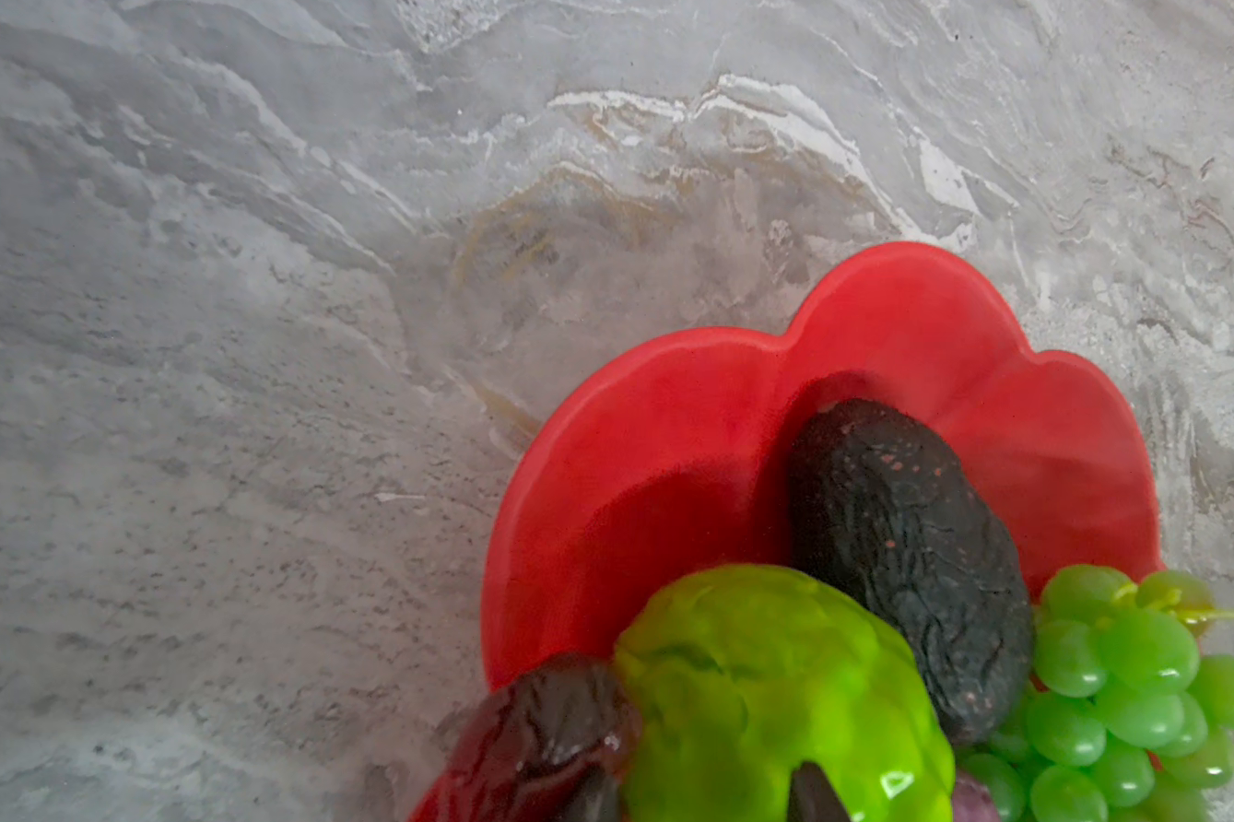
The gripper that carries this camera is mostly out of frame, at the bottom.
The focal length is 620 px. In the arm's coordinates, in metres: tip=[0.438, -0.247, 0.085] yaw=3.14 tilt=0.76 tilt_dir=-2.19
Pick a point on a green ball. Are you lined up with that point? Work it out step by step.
Green ball: at (763, 674)
Where the gripper would land if lowered straight down: (637, 763)
Error right in the image ≈ 0.019 m
Error up in the image ≈ 0.015 m
Image right, in the arm's axes = (cos(yaw), sin(yaw)) = (cos(3.14), sin(3.14)) = (-1.000, 0.002)
Image up, in the arm's axes = (-sin(yaw), cos(yaw)) = (-0.002, -1.000)
Move = error right × image right + error up × image up = 0.019 × (-1.000, 0.002) + 0.015 × (-0.002, -1.000) = (-0.019, -0.015) m
Target = tip + move = (0.438, -0.247) + (-0.019, -0.015) = (0.419, -0.262) m
Length of the move = √((-0.019)² + (-0.015)²) = 0.024 m
Lined up (within 0.02 m)? 0.024 ≥ 0.02, so no
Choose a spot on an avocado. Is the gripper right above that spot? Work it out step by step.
Avocado: at (899, 535)
Where the gripper would land if lowered straight down: (637, 763)
Error right in the image ≈ 0.068 m
Error up in the image ≈ 0.038 m
Image right, in the arm's axes = (cos(yaw), sin(yaw)) = (cos(3.14), sin(3.14)) = (-1.000, 0.002)
Image up, in the arm's axes = (-sin(yaw), cos(yaw)) = (-0.002, -1.000)
Move = error right × image right + error up × image up = 0.068 × (-1.000, 0.002) + 0.038 × (-0.002, -1.000) = (-0.068, -0.038) m
Target = tip + move = (0.438, -0.247) + (-0.068, -0.038) = (0.370, -0.285) m
Length of the move = √((-0.068)² + (-0.038)²) = 0.078 m
Lined up (within 0.02 m)? 0.078 ≥ 0.02, so no
